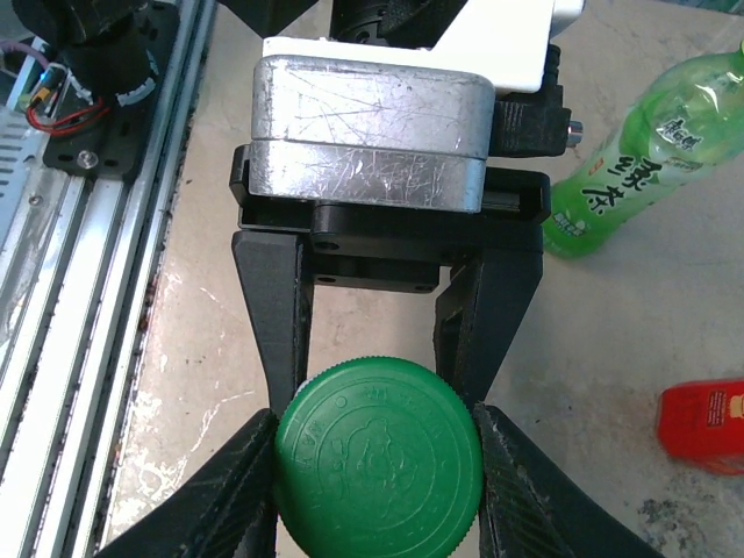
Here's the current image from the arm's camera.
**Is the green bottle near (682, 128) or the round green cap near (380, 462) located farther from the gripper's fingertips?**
the green bottle

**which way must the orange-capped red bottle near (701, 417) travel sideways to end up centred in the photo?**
left

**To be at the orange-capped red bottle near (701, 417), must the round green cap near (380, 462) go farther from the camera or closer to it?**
farther

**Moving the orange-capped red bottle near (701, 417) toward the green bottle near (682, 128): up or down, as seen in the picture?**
up

